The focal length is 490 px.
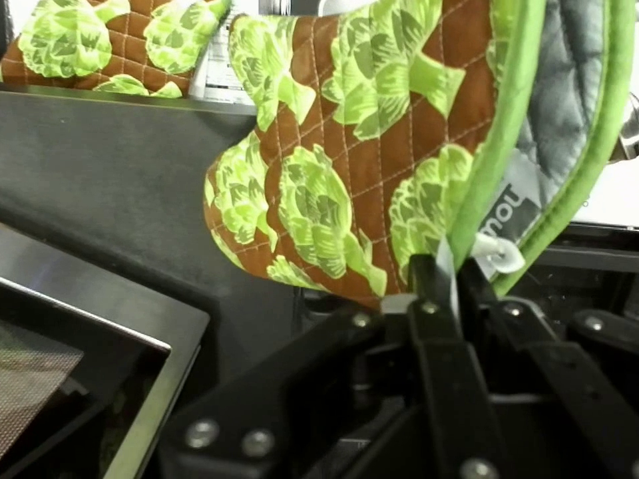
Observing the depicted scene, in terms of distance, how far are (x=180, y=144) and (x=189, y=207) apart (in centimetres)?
5.4

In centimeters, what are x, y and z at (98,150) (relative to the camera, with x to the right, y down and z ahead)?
(-17.7, -7.2, 41.0)

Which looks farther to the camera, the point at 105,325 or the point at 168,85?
the point at 168,85

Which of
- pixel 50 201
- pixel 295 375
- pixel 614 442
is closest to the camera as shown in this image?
pixel 614 442

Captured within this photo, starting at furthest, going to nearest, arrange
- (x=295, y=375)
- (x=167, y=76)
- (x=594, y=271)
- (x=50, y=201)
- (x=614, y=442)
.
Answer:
(x=167, y=76), (x=50, y=201), (x=594, y=271), (x=295, y=375), (x=614, y=442)

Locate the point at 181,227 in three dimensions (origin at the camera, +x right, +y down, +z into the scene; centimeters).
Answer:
(-11.8, -1.1, 43.2)

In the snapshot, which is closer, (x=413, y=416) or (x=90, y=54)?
(x=413, y=416)

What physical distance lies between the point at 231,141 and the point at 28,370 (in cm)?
21.1

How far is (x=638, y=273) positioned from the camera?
31.8cm

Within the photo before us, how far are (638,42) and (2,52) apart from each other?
54.1 cm

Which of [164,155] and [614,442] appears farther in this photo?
[164,155]

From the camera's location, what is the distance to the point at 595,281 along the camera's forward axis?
377 mm

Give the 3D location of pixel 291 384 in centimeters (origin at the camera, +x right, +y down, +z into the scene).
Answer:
(-0.5, 2.9, 9.7)

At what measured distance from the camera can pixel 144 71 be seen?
482mm

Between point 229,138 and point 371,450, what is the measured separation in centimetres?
34.1

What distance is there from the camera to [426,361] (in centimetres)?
9.7

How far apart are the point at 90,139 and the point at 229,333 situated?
207 mm

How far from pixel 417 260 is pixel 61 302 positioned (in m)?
0.32

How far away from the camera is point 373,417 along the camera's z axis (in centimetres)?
12.2

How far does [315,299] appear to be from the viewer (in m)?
0.35

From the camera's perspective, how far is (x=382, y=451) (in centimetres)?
8.4

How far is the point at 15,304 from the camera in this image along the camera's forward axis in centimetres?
36.9

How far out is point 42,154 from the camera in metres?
0.41
